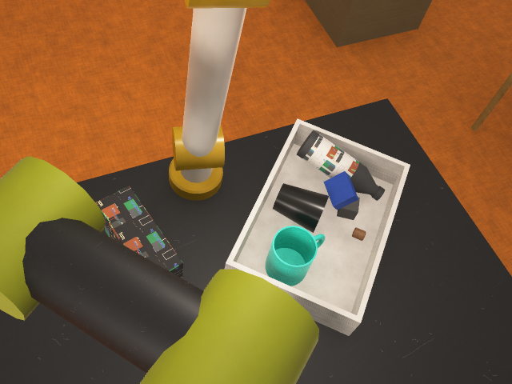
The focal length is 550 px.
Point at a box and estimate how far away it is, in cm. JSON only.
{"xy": [341, 190], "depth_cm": 109.0}
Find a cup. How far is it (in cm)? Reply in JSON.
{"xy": [301, 206], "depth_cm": 106.8}
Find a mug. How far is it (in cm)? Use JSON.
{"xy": [292, 252], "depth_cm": 108.6}
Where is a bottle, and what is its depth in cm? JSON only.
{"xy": [338, 164], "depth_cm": 113.5}
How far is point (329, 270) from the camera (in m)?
1.080
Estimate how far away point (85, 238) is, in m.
0.485
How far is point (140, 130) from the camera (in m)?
2.059
